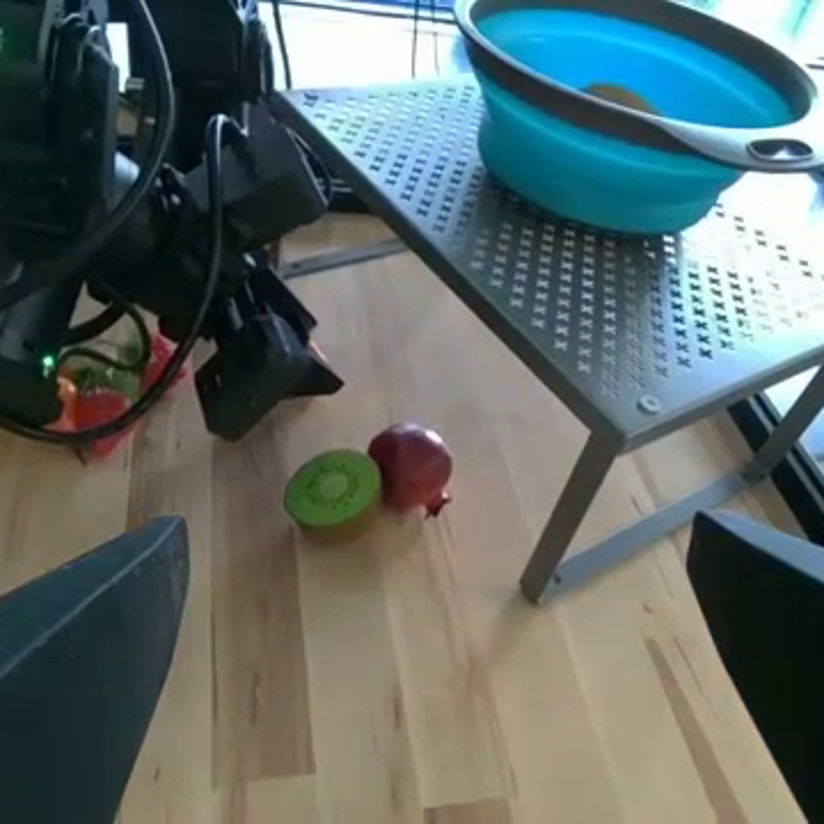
Question: Were the photo reflected across its horizontal midline, where would the perforated metal rack at <655, 323> end up, right or left?
Answer: Right.

Question: Would the bowl at <614, 106> sit on the left once the photo is rotated through 180 degrees?
Answer: Yes.

Question: Dragging the bowl at <614, 106> to the left in the image: toward the centre or away from the centre?
Answer: Toward the centre.

